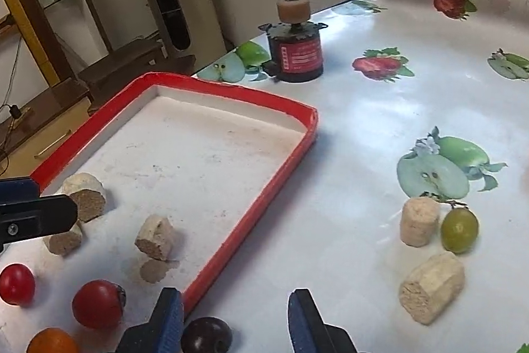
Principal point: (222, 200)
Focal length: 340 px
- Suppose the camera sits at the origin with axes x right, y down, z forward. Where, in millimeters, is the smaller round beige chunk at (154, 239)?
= (-50, 19, 217)
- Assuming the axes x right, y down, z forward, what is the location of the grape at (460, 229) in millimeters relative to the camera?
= (139, 12, 175)
